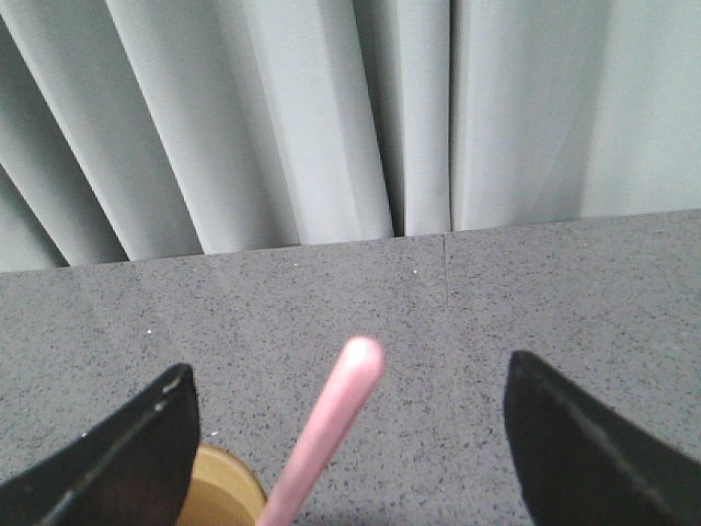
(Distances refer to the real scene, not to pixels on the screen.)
[request] What distance is there between the spot at 283,300 and the spot at 246,46? Answer in a sentence.
[reply] It's about 20.5 cm.
[request] What distance is there between the spot at 562,36 and the spot at 250,83? Answer in a sentence.
[reply] It's about 24.4 cm.
[request] What distance is there between the spot at 342,270 and the spot at 76,409? Answer in a sentence.
[reply] It's about 22.7 cm.
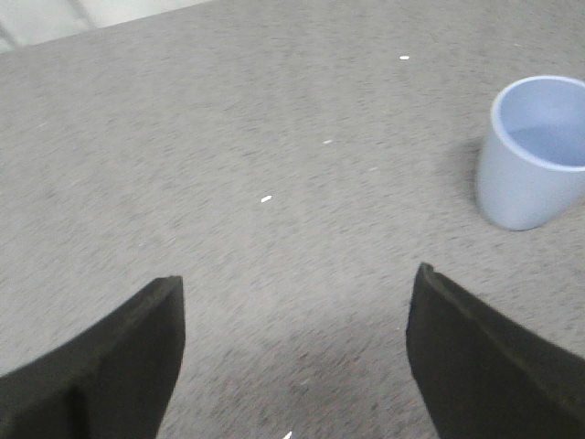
[request] What distance is there between the spot at 540,176 and the spot at 504,368? Answer in a sentence.
[reply] It's about 23.8 cm.
[request] What distance is there between the spot at 520,241 and the spot at 470,253? Answer in a sentence.
[reply] It's about 4.0 cm.
[request] What distance is there between the spot at 225,402 and the spot at 26,403? Answer in a sentence.
[reply] It's about 28.1 cm.
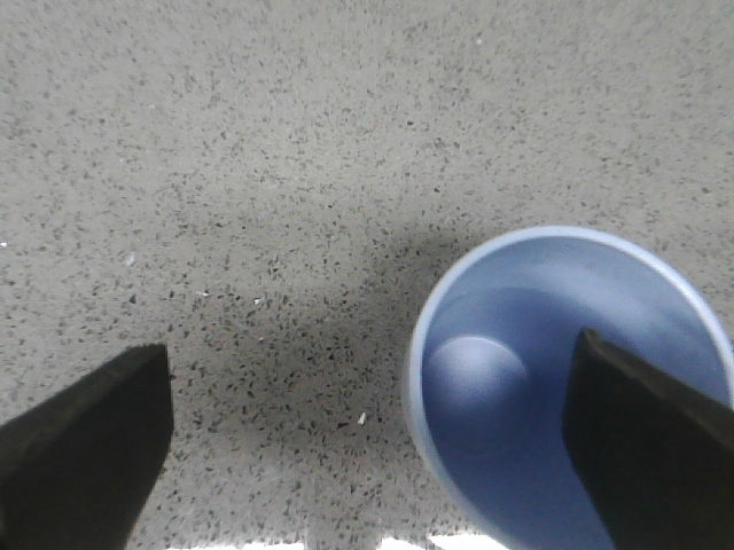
[request] What distance is there between the spot at 209,463 and the spot at 510,325? Answer in a sentence.
[reply] It's about 13.0 cm.
[request] What distance is there between the spot at 629,60 and the spot at 445,116? Answer in a sentence.
[reply] It's about 9.9 cm.
[request] What distance is there between the spot at 588,317 and the spot at 86,218? Answer in a sentence.
[reply] It's about 20.7 cm.
